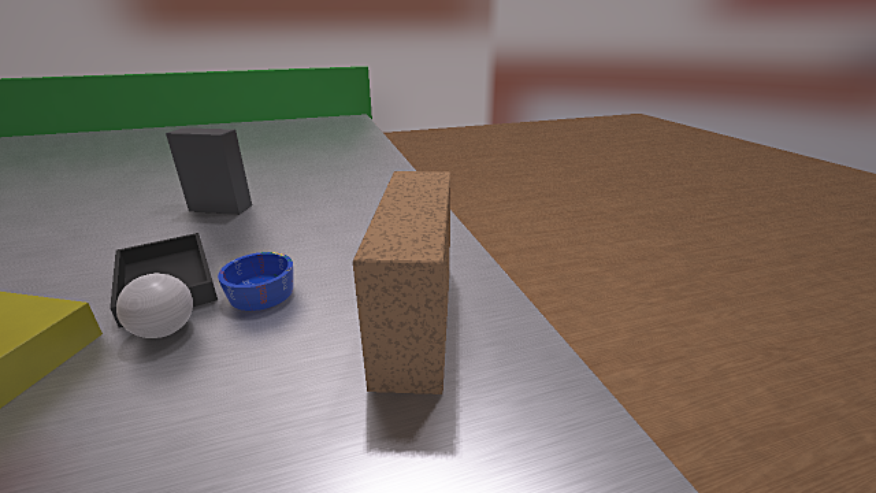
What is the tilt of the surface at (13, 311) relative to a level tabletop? Approximately 0 deg
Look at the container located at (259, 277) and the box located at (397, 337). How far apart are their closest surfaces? Approximately 0.08 m
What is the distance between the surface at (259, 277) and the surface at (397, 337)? Approximately 0.18 m
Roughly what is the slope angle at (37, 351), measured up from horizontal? Approximately 90 deg
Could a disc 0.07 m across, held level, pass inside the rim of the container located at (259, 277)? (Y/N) N
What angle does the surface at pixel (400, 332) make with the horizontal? Approximately 90 deg
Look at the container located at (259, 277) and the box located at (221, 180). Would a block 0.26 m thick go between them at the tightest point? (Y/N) N
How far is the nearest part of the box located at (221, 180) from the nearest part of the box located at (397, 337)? Approximately 0.22 m
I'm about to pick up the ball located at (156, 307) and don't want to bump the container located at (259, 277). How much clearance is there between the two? Approximately 0.02 m
